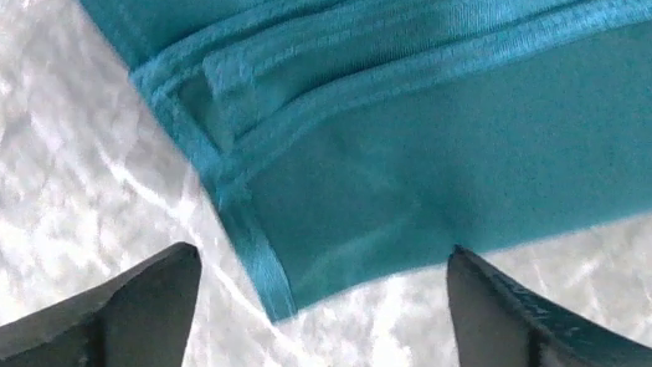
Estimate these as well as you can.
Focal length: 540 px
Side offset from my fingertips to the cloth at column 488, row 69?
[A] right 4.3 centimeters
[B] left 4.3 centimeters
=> [A]
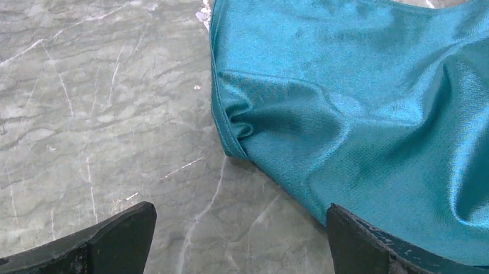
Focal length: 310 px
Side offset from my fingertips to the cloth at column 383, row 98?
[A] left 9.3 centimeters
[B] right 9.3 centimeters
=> [B]
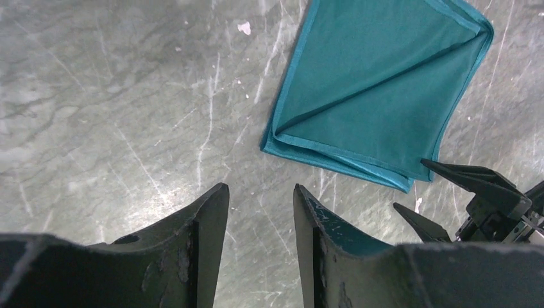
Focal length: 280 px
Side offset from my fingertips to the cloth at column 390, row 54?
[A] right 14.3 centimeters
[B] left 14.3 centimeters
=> [A]
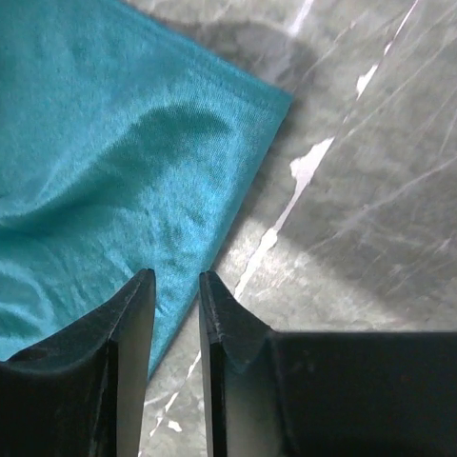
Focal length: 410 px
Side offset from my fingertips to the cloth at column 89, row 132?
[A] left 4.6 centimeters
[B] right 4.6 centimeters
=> [A]
